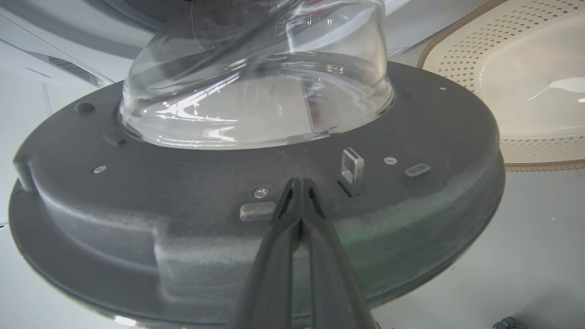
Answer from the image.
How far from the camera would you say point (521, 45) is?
Its depth is about 30.1 centimetres.
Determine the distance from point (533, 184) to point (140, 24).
Just about 63.7 centimetres.
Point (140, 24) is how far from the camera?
Close to 26.9 centimetres.
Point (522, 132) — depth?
I'd estimate 37.0 centimetres.
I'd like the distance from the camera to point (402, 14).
It's about 30.2 centimetres away.
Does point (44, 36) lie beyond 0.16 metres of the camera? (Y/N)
Y
